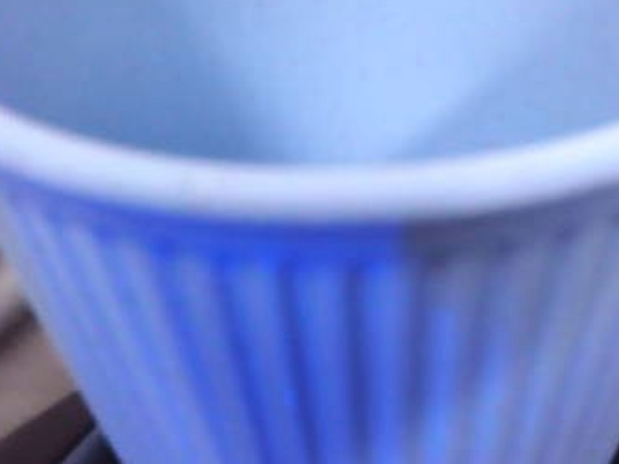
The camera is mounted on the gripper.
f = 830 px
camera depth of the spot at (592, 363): 6 cm
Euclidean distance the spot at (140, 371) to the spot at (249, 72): 6 cm
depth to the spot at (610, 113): 10 cm
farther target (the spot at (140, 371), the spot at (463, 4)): the spot at (463, 4)
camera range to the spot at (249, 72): 11 cm
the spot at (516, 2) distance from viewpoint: 10 cm
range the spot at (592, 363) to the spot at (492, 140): 5 cm
